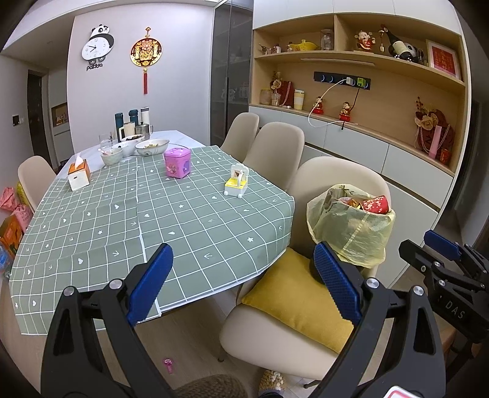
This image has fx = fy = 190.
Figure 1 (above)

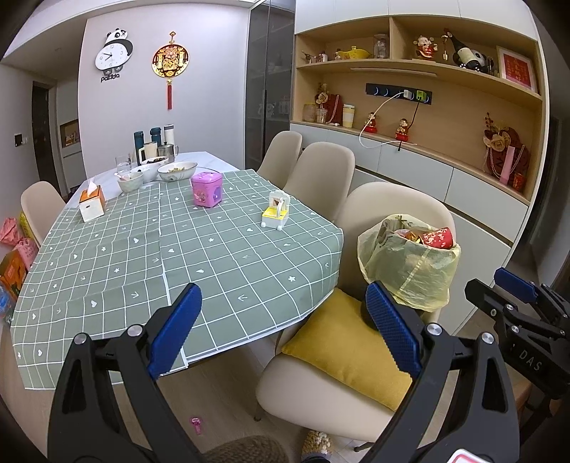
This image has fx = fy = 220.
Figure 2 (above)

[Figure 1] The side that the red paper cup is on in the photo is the right.
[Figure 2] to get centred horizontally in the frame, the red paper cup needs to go left.
